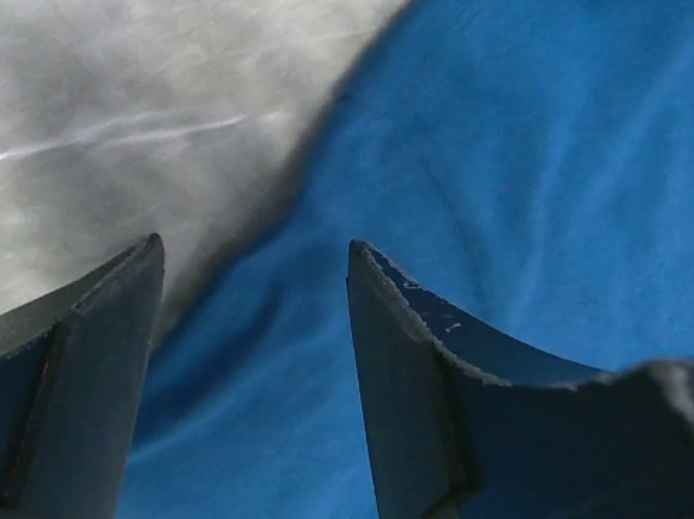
(1) does the gripper need to shift left to line up with the blue cloth seen at x=524, y=142
(yes/no)
Solution: no
(2) Quick one: depth of the blue cloth seen at x=524, y=142 (cm)?
Solution: The distance between the lens and the blue cloth seen at x=524, y=142 is 17.1cm.
